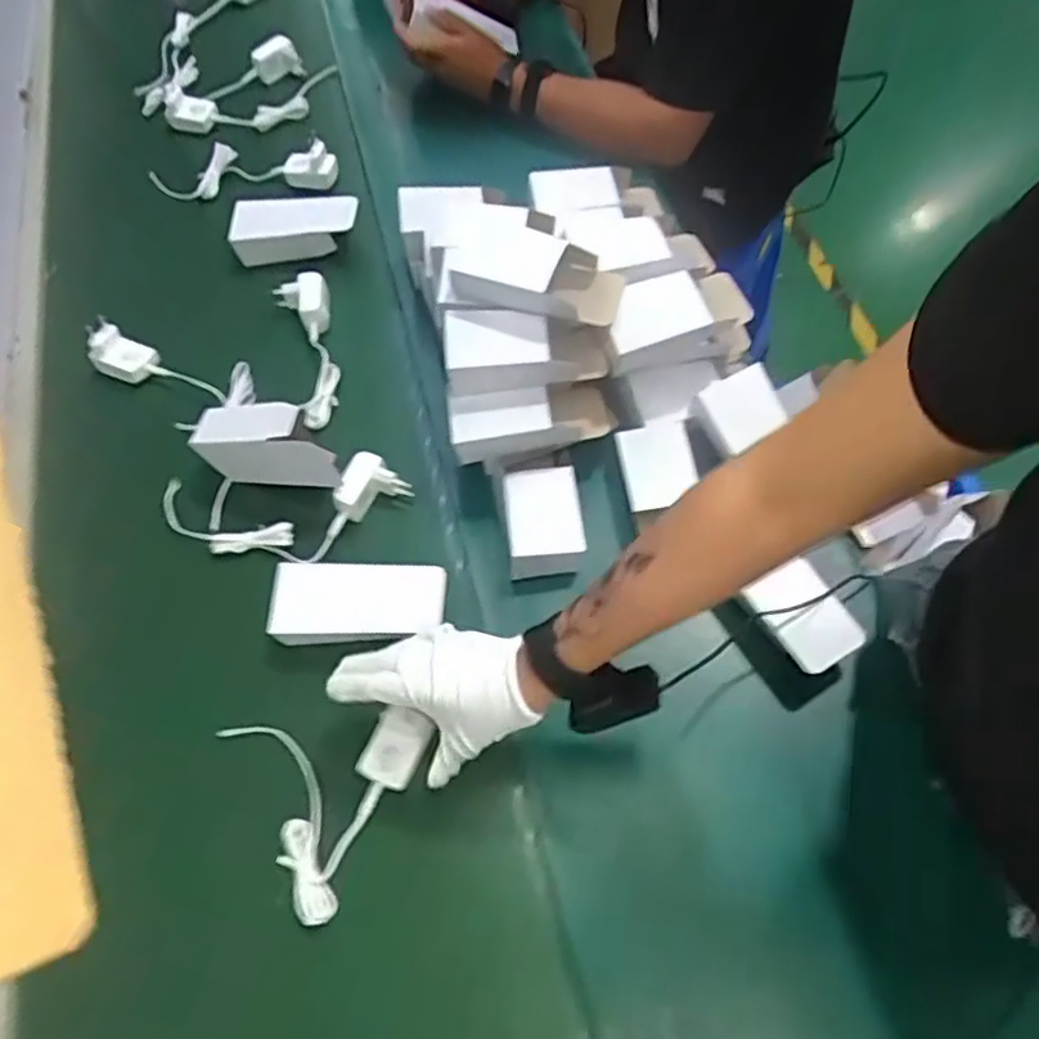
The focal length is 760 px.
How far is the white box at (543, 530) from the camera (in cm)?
69.0
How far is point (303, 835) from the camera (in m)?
0.58
